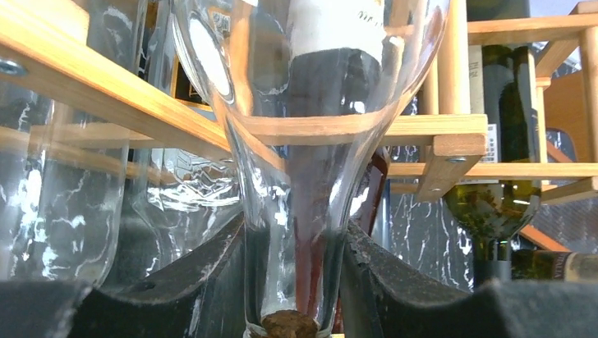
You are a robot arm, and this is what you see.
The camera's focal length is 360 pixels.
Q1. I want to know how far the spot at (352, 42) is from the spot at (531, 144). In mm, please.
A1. 238 millimetres

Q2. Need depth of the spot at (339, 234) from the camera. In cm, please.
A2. 11.0 centimetres

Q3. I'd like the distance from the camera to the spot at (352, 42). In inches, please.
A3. 3.6 inches

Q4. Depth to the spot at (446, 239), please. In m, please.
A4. 0.484 metres

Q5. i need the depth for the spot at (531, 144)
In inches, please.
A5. 10.4 inches

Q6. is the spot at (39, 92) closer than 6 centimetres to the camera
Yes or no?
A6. No

